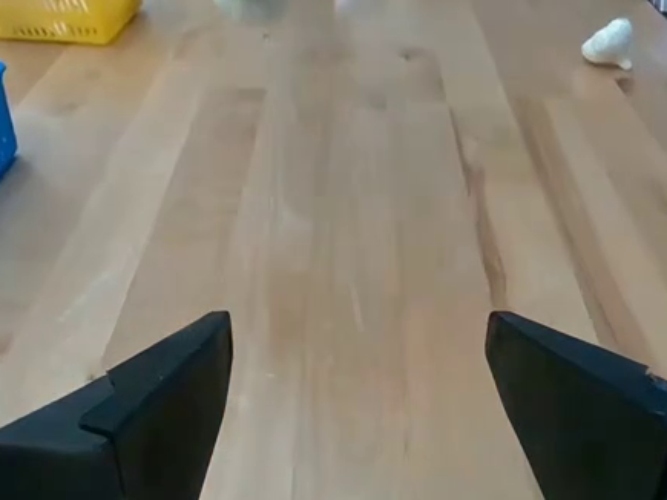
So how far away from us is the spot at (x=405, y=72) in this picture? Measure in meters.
approximately 0.413 m
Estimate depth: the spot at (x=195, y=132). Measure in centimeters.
approximately 34.8 cm
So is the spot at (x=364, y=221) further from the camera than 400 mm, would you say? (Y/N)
N
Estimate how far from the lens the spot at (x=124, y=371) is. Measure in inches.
approximately 2.9 in
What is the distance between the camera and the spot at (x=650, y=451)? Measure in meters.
approximately 0.063 m
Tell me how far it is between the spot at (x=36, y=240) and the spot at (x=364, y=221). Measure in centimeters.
approximately 18.8 cm
